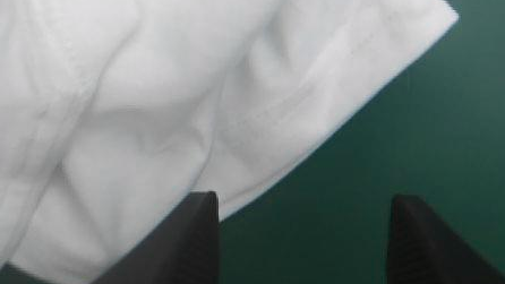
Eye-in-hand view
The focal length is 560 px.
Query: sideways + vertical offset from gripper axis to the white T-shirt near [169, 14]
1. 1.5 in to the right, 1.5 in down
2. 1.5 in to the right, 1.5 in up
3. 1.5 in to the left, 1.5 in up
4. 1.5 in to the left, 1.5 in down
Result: 3
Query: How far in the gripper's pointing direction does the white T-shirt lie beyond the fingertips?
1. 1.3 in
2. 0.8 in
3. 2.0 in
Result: 3
